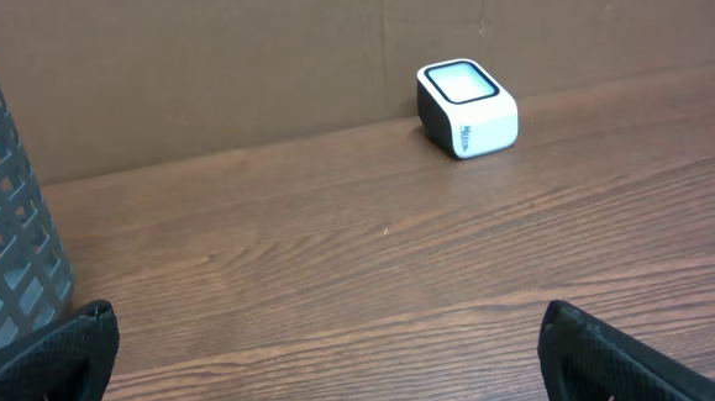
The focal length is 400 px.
[request] If I'm looking through this camera, how far away is the grey basket at (0,279)? Use centimetres. Answer in a sentence.
[reply] The camera is 24.3 centimetres from the grey basket at (0,279).
[request] Work out how far left or right the grey basket at (0,279) is from the claw. Use centimetres. Tell me briefly.
[reply] Something like 19.6 centimetres to the left.
